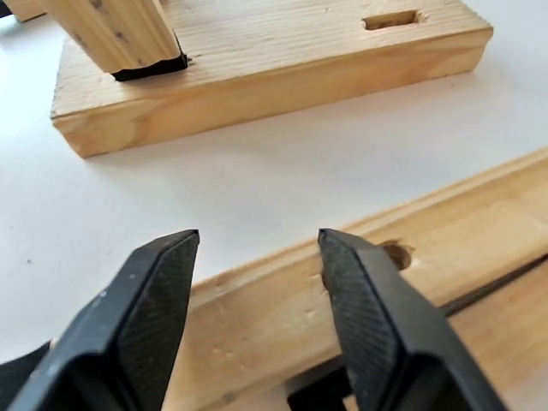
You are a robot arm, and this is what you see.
What depth would a depth sensor at the camera report for pixel (83, 194), in inches? Reply in plain English.
Measured from the camera, pixel (83, 194) is 5.6 inches away.
pixel (215, 61) vs pixel (272, 378), which is further away
Reply in plain English.
Between pixel (215, 61) and pixel (272, 378), the greater distance from the camera belongs to pixel (215, 61).
From this vantage point, how far off is pixel (429, 249), in inches? Reply in plain English.
Judging by eye, pixel (429, 249) is 4.0 inches from the camera.
How far away does pixel (425, 253) sit from the point where this was shot, in inches? Reply in plain English.
In this image, the depth of pixel (425, 253) is roughly 3.9 inches.
From this vantage point, how far off is pixel (113, 184), in inches? Reply in plain English.
Pixel (113, 184) appears at a camera distance of 5.7 inches.
Need depth of pixel (410, 50) from the camera. In inches, please. Reply in plain English.
Pixel (410, 50) lies at roughly 6.2 inches from the camera.
